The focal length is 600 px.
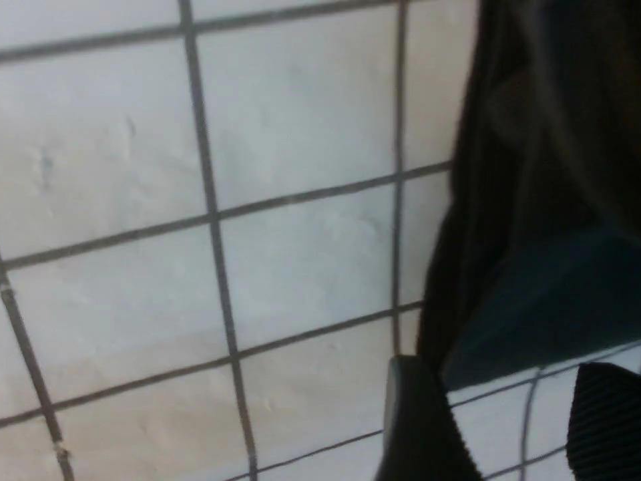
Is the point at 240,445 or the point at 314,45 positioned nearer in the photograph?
the point at 314,45

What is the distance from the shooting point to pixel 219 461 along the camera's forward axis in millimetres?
162

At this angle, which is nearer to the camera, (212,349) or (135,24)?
(135,24)

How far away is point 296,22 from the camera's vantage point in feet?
0.397

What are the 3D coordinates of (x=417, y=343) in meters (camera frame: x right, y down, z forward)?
(0.027, 0.029, 0.170)

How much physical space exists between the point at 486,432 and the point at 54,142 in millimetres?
156

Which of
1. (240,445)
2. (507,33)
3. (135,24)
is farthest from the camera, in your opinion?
(240,445)

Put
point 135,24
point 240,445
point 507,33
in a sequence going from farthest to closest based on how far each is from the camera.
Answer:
point 240,445 > point 507,33 > point 135,24

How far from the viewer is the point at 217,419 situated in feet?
0.513

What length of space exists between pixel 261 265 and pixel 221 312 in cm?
1.5

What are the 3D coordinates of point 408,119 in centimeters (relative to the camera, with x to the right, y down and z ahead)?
(2.0, -2.8, 14.1)

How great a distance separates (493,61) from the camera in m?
0.138

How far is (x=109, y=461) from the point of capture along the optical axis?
0.489 feet

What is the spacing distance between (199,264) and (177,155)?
27 millimetres

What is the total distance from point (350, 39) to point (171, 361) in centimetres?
8.6

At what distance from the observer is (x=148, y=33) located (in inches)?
4.40

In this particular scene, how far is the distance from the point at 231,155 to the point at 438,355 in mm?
78

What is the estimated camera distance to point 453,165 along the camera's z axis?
15.2cm

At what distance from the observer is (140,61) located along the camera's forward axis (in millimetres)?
114

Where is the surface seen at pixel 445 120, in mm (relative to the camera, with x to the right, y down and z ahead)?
(29, -28, 145)

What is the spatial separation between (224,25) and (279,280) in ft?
0.201

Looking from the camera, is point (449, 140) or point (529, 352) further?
point (529, 352)

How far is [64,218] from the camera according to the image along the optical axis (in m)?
0.122
